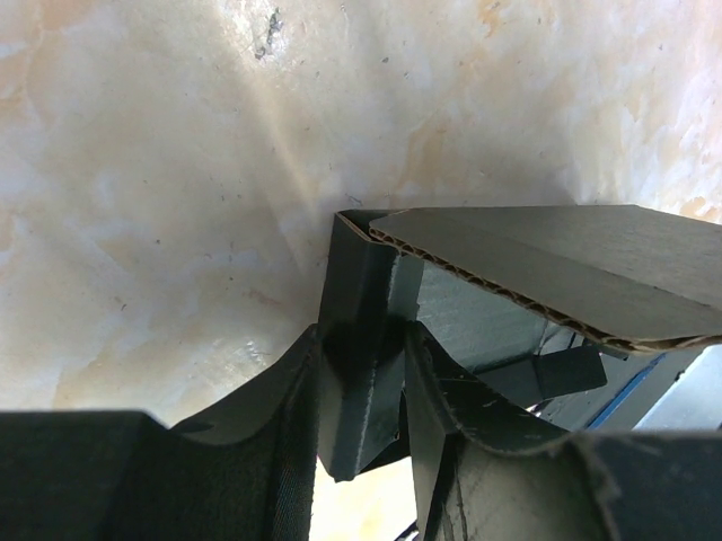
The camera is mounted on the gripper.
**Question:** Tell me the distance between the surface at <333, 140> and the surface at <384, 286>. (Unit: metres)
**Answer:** approximately 0.043 m

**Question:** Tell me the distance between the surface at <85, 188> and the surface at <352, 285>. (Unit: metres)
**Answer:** approximately 0.068 m

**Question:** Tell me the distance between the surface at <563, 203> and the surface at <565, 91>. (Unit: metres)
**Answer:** approximately 0.048 m

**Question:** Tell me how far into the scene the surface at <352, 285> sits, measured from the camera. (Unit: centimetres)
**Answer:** approximately 13.4 cm

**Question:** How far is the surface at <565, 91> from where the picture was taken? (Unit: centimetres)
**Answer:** approximately 18.0 cm

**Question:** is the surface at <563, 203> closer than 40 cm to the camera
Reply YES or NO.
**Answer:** YES

